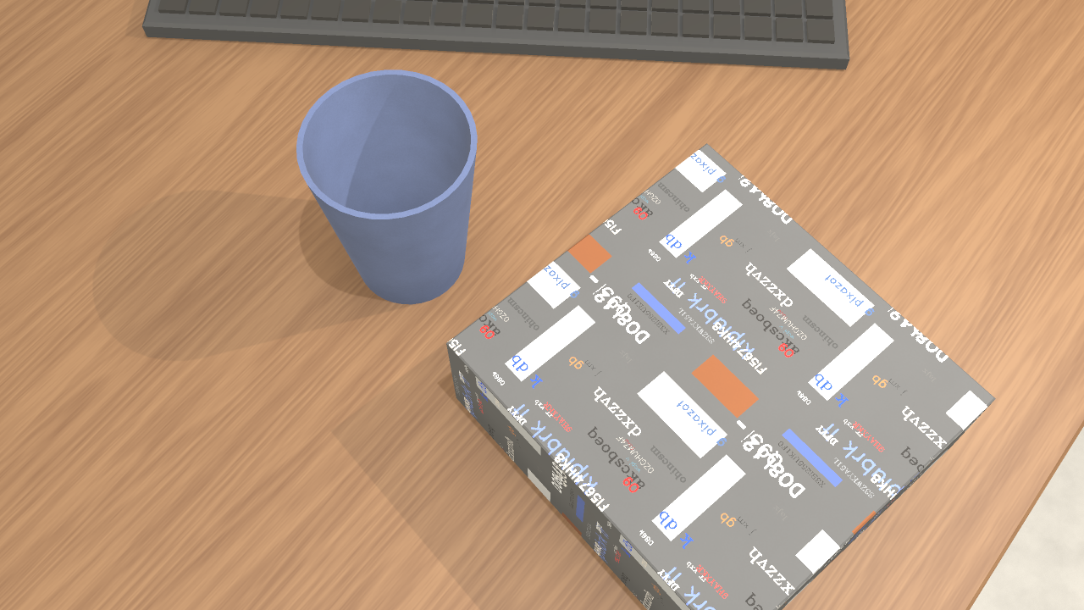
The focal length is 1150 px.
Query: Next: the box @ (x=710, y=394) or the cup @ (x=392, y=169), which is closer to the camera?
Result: Closer: the box
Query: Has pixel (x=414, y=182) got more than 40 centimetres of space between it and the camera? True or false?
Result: True.
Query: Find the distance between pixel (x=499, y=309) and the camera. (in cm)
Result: Roughly 55.4 centimetres.
